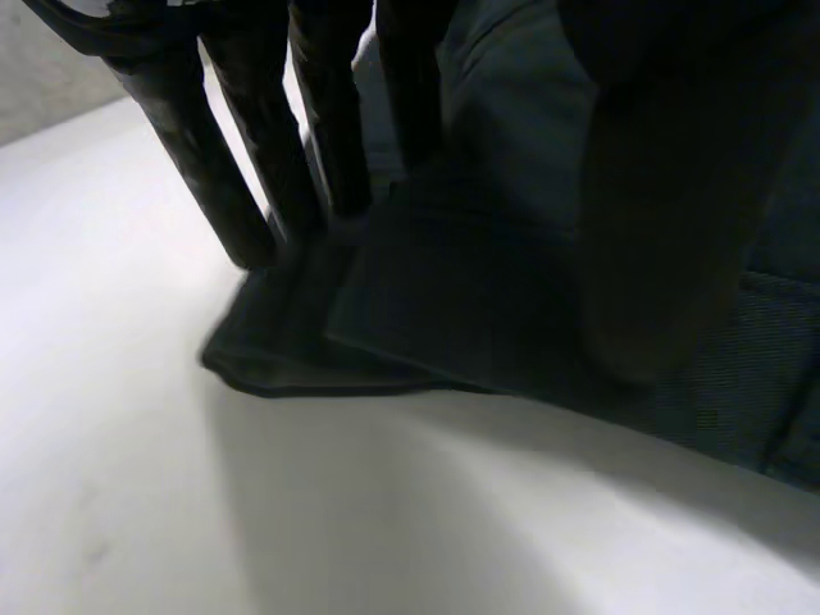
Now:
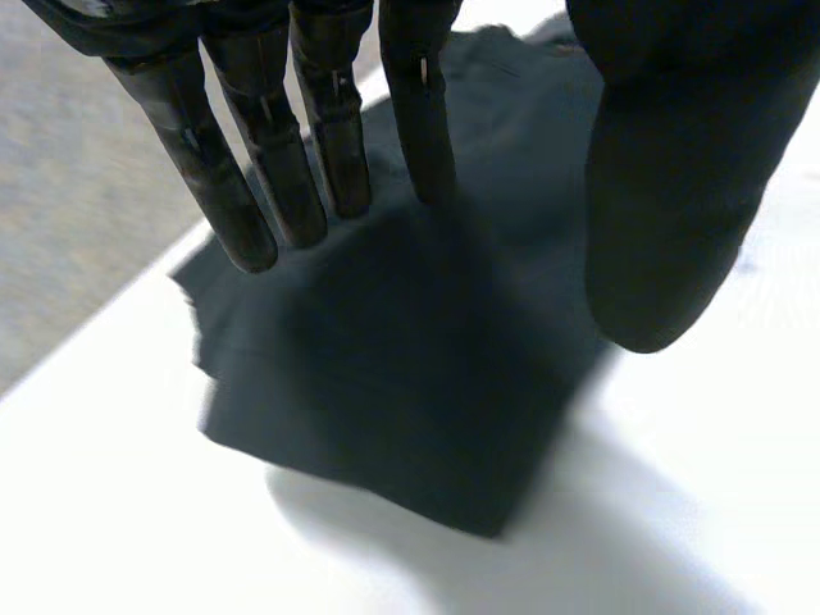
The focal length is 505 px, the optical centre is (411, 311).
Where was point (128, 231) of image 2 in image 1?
[34, 74]
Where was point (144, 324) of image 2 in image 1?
[18, 188]
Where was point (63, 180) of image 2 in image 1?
out of view
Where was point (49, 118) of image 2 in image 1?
out of view
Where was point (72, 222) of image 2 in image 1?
out of view
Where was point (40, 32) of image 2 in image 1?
out of view
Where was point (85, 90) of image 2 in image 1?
out of view
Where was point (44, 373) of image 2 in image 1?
out of view
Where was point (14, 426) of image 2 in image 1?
out of view
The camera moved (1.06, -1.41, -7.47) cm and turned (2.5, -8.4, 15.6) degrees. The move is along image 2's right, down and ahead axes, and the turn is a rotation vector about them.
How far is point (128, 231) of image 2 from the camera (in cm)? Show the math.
Same point in image 1: (34, 74)
Lens distortion: small
With the camera's turn undone = (34, 74) rotated by (-2.5, 8.4, -15.6) degrees = (102, 209)
Parallax in x = 102 - 128 = -26 px
Pixels from centre = 102 - 411 = -309 px
Depth = (focal length · move right - pixels from centre · move ahead) / parallax = (505 · 1.06 - (-309) · (-7.47)) / (-26) = (535.3 - 2308.23) / (-26) = -1772.93 / (-26) = 68.2 cm
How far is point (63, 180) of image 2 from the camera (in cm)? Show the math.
Same point in image 1: out of view, so can't triangulate
Estimated depth ≈ 62.4 cm
